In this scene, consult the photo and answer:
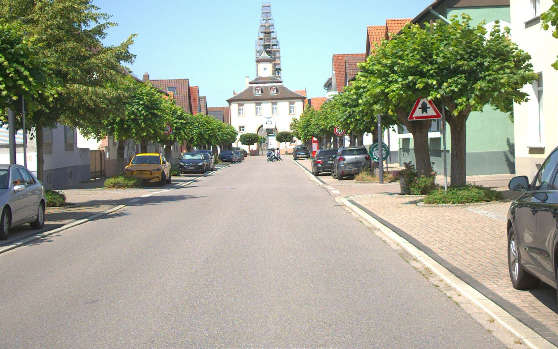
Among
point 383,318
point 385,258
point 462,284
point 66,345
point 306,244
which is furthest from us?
point 306,244

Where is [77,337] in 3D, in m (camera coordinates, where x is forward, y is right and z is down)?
(8.41, -1.68, 1.40)

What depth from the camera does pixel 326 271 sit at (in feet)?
41.6

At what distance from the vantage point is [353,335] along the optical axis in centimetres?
832

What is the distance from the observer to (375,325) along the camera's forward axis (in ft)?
29.2

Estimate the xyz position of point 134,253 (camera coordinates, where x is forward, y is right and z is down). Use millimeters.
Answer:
(15341, -2194, 1262)

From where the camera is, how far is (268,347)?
25.6 feet

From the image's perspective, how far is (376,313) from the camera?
31.2ft

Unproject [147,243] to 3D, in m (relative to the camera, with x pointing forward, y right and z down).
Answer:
(17.14, -2.23, 1.24)

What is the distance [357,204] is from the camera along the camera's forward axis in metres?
28.0

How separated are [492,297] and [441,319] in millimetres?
1439

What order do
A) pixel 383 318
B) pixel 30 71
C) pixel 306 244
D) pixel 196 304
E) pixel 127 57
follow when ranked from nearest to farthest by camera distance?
pixel 383 318
pixel 196 304
pixel 306 244
pixel 30 71
pixel 127 57

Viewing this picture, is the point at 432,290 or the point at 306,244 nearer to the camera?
the point at 432,290

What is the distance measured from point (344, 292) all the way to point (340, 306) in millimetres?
1006

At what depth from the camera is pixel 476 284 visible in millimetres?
11224

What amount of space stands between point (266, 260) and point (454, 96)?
35.9ft

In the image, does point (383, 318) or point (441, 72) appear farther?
point (441, 72)

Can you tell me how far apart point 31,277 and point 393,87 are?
13.1 meters

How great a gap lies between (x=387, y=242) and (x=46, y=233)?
730 centimetres

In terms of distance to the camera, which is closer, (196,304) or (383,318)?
(383,318)

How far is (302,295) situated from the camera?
10.6 m

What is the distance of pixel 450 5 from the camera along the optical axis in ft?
147

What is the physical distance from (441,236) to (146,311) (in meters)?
8.25
